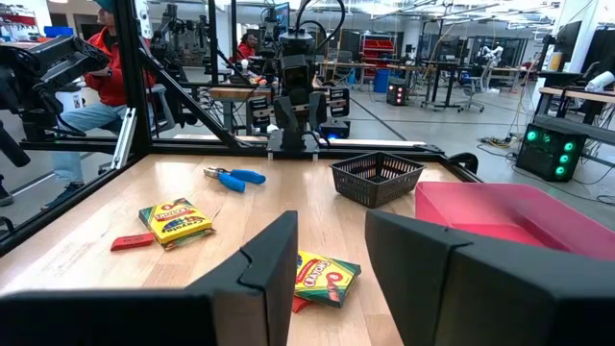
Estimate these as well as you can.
1. Say which is more distant from the camera: the surface at x=368, y=259 or the surface at x=135, y=25.
the surface at x=135, y=25
2. Compare the depth of the surface at x=409, y=185 and the surface at x=534, y=136. Which is farther?
the surface at x=534, y=136
3. Which has the larger distance to the camera, the surface at x=429, y=330 or the surface at x=242, y=99?
the surface at x=242, y=99
4. The surface at x=246, y=172 — depth? Roughly is fine.
61 cm
